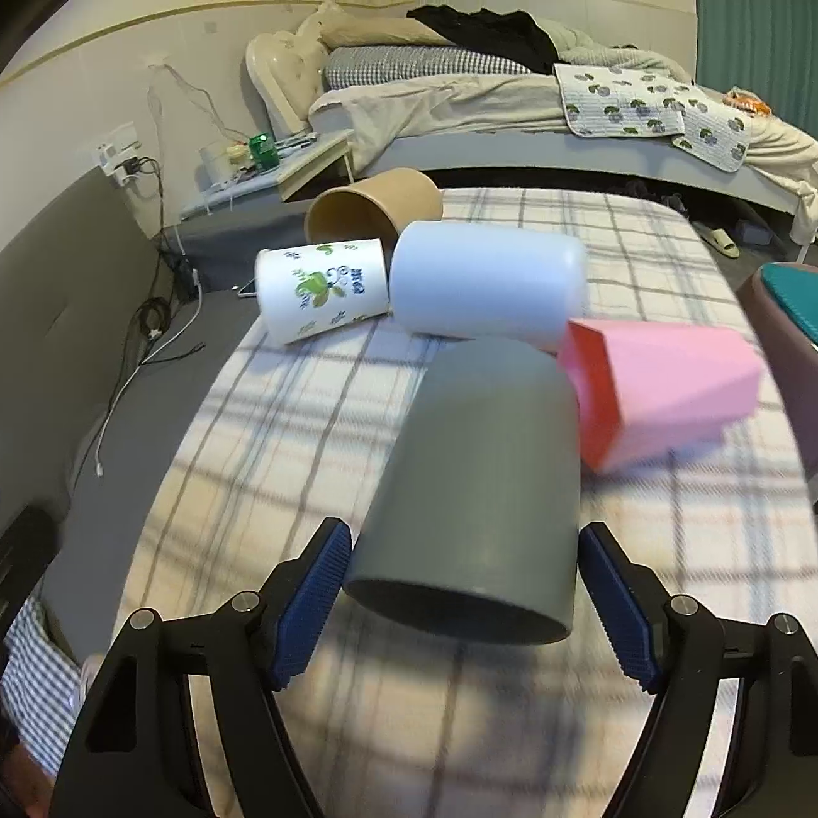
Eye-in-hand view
To pick up the grey cup @ x=467, y=543, how wide is it across? Tell me briefly.
Answer: Roughly 2.4 in.
The brown paper cup @ x=334, y=208 or the grey cup @ x=467, y=543, which one's closer? Tell me briefly.
Answer: It looks like the grey cup is nearer.
